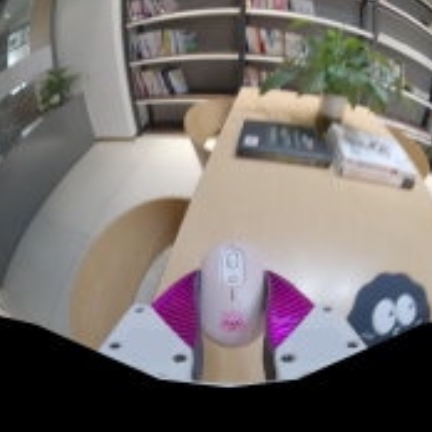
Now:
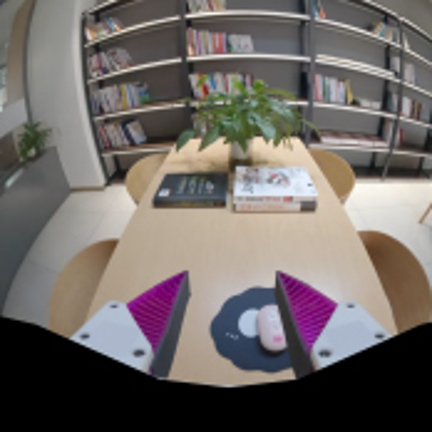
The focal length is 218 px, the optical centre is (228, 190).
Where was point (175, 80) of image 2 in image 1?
[227, 32]
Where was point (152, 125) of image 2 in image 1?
[196, 76]
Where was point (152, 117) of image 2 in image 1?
[198, 67]
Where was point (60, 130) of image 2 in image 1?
[90, 76]
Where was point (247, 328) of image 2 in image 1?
[381, 324]
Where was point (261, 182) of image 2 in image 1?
[365, 147]
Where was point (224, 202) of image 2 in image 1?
[329, 163]
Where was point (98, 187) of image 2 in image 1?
[127, 137]
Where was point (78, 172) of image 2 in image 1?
[106, 121]
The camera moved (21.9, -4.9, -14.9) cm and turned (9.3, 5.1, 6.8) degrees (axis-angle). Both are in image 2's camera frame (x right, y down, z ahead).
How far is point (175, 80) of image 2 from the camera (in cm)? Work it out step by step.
In image 1: (227, 32)
Lens distortion: too large to triangulate
Depth ≈ 198.1 cm
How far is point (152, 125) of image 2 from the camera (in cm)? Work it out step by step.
In image 1: (196, 76)
Lens distortion: too large to triangulate
Depth ≈ 226.7 cm
